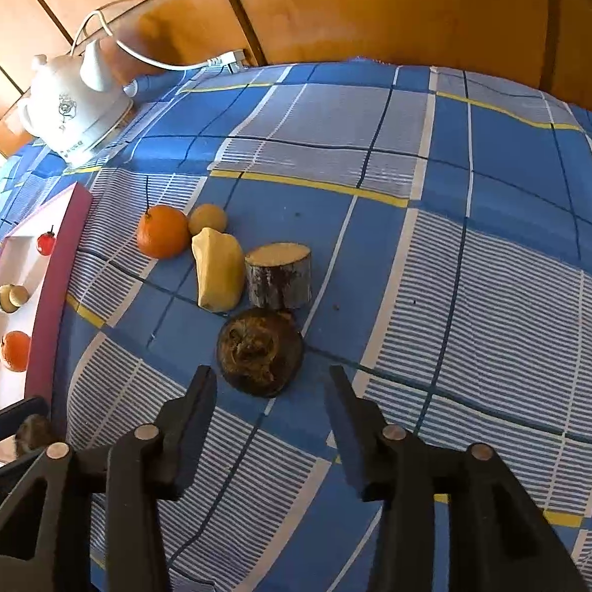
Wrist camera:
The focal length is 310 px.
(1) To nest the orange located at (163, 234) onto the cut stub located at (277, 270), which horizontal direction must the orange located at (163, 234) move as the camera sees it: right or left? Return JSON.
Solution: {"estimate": "right"}
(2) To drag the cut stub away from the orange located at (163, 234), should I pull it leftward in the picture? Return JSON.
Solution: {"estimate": "no"}
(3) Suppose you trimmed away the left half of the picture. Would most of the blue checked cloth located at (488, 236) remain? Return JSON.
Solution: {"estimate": "yes"}
